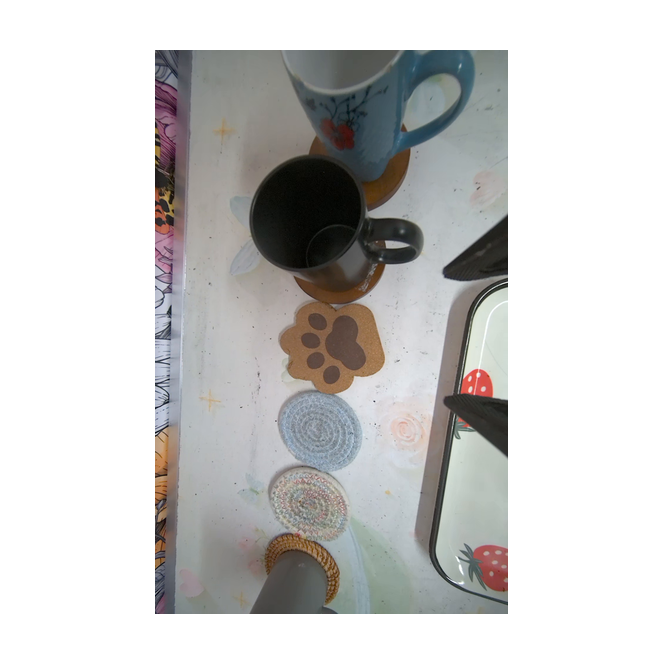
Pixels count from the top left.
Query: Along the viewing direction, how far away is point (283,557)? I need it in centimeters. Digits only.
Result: 27.9
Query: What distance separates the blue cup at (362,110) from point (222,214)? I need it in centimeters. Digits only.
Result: 22.1
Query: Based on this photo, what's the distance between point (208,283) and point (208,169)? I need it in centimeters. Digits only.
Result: 15.5
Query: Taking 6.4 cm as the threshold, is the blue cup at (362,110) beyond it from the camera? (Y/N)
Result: Y
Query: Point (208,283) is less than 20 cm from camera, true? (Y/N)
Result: N
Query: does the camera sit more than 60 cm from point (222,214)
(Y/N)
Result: N
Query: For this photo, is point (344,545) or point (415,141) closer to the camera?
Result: point (415,141)
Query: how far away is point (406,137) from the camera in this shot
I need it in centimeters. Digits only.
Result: 18.3
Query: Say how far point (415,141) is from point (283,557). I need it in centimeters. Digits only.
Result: 51.9
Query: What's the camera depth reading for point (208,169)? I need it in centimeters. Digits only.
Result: 27.5
